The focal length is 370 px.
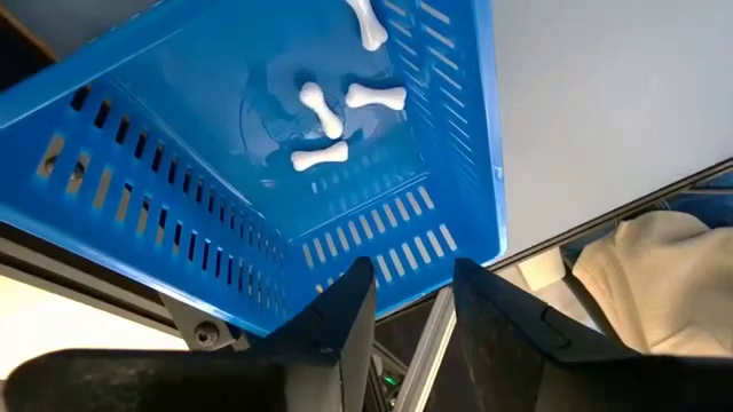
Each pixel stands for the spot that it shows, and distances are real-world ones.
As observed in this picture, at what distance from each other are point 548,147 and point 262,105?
167 mm

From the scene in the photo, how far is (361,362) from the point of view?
7.7cm

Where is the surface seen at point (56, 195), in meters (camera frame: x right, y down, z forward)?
(-0.077, -0.004, 0.090)

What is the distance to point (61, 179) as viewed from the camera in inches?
3.63

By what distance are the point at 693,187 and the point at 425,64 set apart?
0.339 m

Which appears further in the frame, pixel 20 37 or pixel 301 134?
pixel 301 134

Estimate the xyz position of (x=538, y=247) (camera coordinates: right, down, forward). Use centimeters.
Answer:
(15.1, 3.4, 33.0)

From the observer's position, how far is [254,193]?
0.576ft

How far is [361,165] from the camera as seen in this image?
18.2 cm

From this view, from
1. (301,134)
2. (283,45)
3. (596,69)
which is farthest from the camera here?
(596,69)

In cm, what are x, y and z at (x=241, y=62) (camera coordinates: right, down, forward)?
(-4.5, -5.1, 12.8)

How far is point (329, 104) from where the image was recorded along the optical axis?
152 millimetres

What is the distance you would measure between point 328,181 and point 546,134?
128 millimetres

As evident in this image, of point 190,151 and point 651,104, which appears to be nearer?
point 190,151

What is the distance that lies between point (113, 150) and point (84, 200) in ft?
0.070

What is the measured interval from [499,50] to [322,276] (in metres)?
0.137

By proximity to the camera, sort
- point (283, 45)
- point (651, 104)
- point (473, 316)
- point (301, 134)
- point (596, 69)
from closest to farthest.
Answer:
1. point (473, 316)
2. point (283, 45)
3. point (301, 134)
4. point (596, 69)
5. point (651, 104)

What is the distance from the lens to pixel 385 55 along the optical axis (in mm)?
142

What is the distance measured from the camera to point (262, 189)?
6.87 inches

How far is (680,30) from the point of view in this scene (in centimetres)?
17.9

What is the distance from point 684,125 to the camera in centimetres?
24.5

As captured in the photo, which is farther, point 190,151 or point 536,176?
point 536,176
